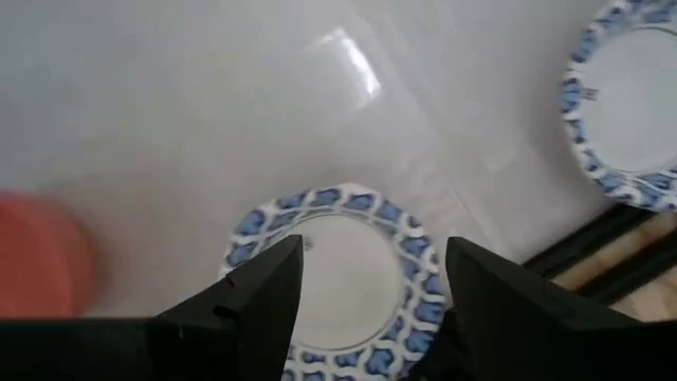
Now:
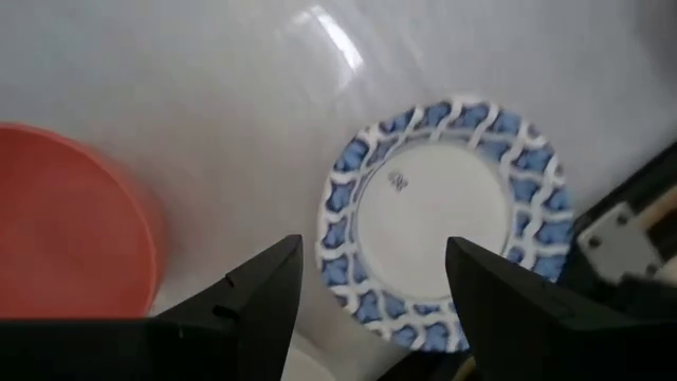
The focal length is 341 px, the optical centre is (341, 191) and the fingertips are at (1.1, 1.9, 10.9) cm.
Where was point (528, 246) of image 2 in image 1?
[408, 317]
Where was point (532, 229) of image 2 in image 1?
[413, 303]
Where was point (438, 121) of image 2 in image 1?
[332, 201]
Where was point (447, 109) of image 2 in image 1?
[338, 195]
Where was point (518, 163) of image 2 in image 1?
[403, 245]
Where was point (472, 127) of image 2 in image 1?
[362, 210]
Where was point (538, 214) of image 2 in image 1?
[418, 291]
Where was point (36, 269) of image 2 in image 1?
out of view
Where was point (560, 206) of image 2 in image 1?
[432, 291]
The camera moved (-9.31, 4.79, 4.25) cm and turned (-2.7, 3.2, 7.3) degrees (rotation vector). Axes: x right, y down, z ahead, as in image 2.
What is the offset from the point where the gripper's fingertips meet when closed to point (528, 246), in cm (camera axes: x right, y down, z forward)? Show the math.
Match in image 1: (408, 317)
Lens distortion: small
With the camera's turn undone = (408, 317) rotated by (2.7, -3.2, -7.3) degrees = (402, 290)
Parallax in x = 402 - 528 = -126 px
Pixels from centre = 402 - 341 = 61 px
Depth = (focal length * move right - pixels from centre * move ahead) / parallax = (341 * (-9.31) - 61 * 4.25) / (-126) = (-3174.71 - 259.25) / (-126) = -3433.96 / (-126) = 27.3 cm
Right of the camera = (x - centre x) * depth / focal length = (528 - 341) * 27.3 / 341 = 15.0 cm
Down from the camera = (y - centre y) * depth / focal length = (246 - 191) * 27.3 / 341 = 4.4 cm
From the fingertips = (right, down, depth) - fingertips = (15.0, 4.4, 27.3) - (1.1, 1.9, 10.9) = (13.9, 2.5, 16.4) cm
Is that point where the fingertips would close? no
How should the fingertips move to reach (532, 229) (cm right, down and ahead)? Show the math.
Match in image 1: (413, 303)
Lens distortion: small
With the camera's turn undone = (413, 303) rotated by (2.7, -3.2, -7.3) degrees = (405, 276)
Parallax in x = 405 - 532 = -127 px
Pixels from centre = 405 - 341 = 64 px
Depth = (focal length * move right - pixels from centre * move ahead) / parallax = (341 * (-9.31) - 64 * 4.25) / (-127) = (-3174.71 - 272) / (-127) = -3446.71 / (-127) = 27.1 cm
Right of the camera = (x - centre x) * depth / focal length = (532 - 341) * 27.1 / 341 = 15.2 cm
Down from the camera = (y - centre y) * depth / focal length = (229 - 191) * 27.1 / 341 = 3.0 cm
From the fingertips = (right, down, depth) - fingertips = (15.2, 3.0, 27.1) - (1.1, 1.9, 10.9) = (14.1, 1.1, 16.2) cm
Is that point where the fingertips would close? no
